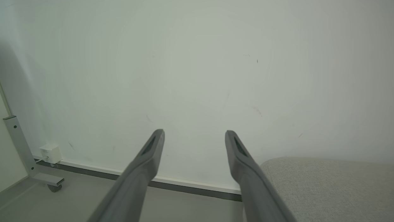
Find which of pixel (x=368, y=138) and the seat seen at (x=327, y=185) lies farther from the camera.
Pixel (x=368, y=138)

For my depth test, please say which of pixel (x=243, y=20) and pixel (x=44, y=114) is the farther object.
Pixel (x=44, y=114)

distance camera pixel (x=39, y=98)
(in cm) Roughly is fine. Write numbers in words.
Seventy-three centimetres

